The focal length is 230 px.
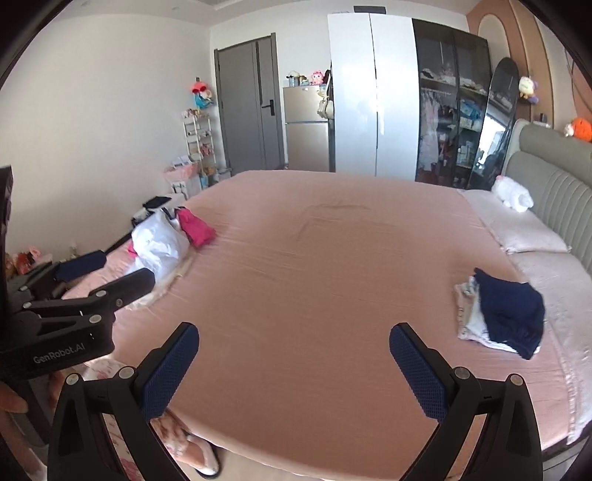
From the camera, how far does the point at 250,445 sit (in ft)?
0.765

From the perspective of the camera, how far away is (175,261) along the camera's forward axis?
1.942 ft

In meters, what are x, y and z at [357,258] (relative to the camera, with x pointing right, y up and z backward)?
(0.164, -0.006, -0.584)

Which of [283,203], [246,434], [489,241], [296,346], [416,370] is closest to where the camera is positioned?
[416,370]

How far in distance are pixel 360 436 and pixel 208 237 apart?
0.678m

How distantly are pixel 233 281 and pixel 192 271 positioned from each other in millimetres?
139

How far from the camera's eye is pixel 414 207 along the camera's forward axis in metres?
0.852

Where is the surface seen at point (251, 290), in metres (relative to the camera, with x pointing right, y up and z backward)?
(-0.098, -0.078, -0.506)

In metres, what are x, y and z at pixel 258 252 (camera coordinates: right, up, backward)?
(-0.103, 0.011, -0.639)

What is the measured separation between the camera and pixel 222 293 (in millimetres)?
503

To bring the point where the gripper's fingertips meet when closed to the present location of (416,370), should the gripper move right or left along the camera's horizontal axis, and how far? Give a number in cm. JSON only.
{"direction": "right", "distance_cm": 5.0}

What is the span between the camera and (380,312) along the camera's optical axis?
0.429 meters

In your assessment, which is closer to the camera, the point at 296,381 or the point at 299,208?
the point at 296,381

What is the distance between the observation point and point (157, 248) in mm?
584

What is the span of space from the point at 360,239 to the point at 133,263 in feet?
2.329

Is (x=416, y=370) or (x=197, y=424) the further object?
(x=197, y=424)

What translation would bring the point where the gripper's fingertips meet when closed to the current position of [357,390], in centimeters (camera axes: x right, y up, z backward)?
(9.6, -17.2, -17.0)

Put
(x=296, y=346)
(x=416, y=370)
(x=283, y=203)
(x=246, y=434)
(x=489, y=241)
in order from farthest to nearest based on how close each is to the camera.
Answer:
(x=283, y=203) → (x=489, y=241) → (x=296, y=346) → (x=246, y=434) → (x=416, y=370)

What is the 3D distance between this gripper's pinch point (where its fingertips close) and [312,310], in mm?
328

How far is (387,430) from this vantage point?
0.776ft

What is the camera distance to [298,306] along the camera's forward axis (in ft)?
1.509

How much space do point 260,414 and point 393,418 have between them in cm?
19.8

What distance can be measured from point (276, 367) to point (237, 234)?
49.5cm

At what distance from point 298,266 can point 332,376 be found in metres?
0.299

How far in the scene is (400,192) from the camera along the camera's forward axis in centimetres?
100.1

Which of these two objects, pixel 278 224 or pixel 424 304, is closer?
pixel 424 304

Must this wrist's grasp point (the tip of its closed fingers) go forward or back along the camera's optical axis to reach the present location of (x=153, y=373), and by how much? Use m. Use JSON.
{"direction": "back", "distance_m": 0.069}
